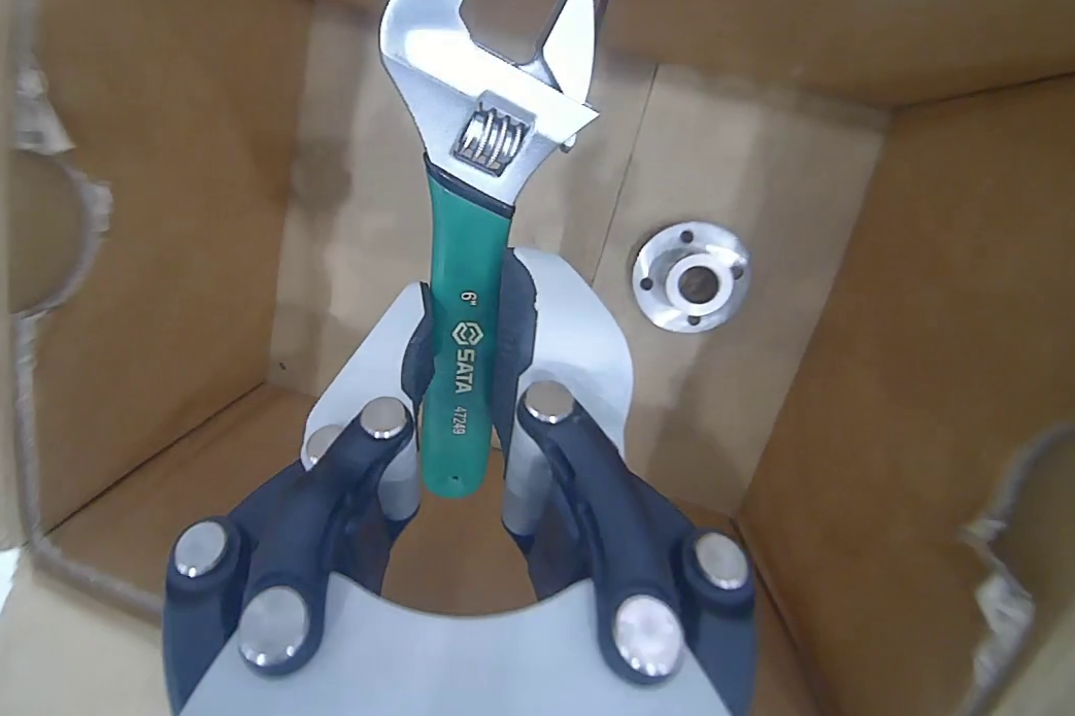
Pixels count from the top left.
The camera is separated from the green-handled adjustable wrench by 0.107m.
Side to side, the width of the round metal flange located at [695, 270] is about 0.057m.
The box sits 0.174m from the camera.
